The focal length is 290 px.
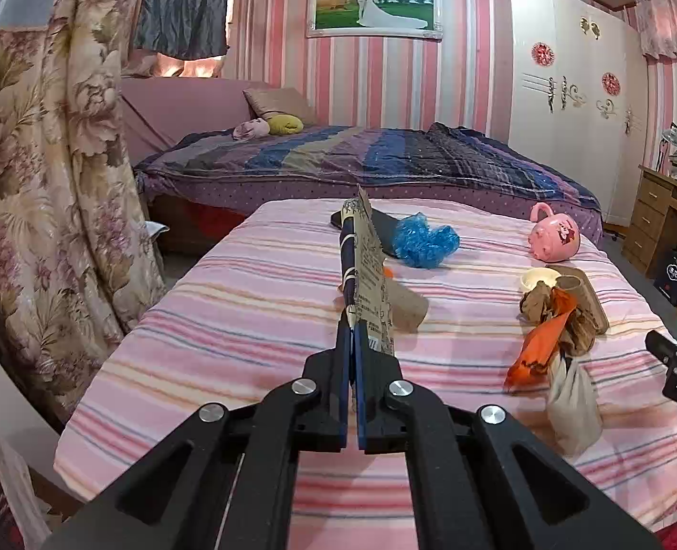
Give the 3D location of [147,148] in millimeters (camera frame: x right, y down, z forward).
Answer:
(-1067, -675, 1267)

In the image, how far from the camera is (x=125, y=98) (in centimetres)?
103.9

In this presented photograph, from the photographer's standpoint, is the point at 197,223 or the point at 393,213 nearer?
the point at 393,213

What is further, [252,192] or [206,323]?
[252,192]

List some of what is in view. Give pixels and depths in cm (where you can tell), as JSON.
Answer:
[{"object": "floral curtain", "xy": [41, 193]}, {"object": "flat printed food wrapper", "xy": [371, 279], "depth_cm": 14.1}]

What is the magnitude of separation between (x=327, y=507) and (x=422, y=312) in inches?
7.31

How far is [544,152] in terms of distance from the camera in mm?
1815

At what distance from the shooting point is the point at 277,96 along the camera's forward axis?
233.0 cm

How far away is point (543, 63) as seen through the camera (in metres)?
1.439

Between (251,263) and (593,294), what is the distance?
1.620 ft

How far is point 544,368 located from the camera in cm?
19.1

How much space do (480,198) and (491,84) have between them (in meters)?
2.219

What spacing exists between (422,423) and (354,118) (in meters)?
3.026

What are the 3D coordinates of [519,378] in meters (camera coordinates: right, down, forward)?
(0.149, 0.089, 0.202)

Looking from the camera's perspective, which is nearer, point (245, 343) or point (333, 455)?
point (333, 455)

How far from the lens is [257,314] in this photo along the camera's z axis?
0.304 m

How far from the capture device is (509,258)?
409 millimetres

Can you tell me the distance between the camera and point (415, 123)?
2529 mm
